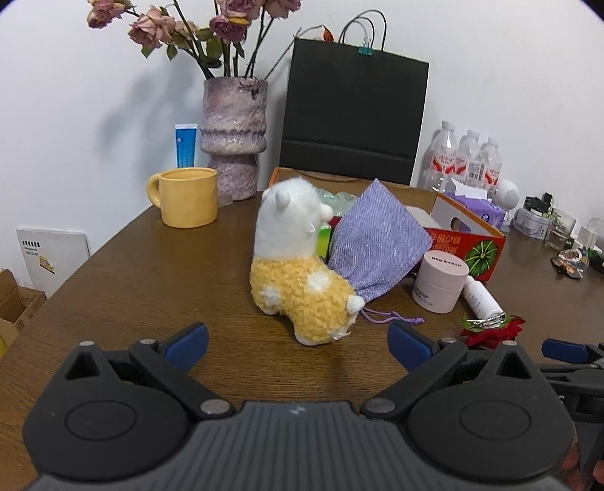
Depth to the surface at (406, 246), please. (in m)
Depth: 0.286 metres.
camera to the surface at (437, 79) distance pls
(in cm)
Roughly 51.2 centimetres.
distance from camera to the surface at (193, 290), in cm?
27.9 centimetres from the camera.
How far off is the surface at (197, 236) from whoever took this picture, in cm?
Maybe 39.0 centimetres.
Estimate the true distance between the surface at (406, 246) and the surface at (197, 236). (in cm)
Best guess: 28.2 centimetres.
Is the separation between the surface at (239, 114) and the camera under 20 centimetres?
nope
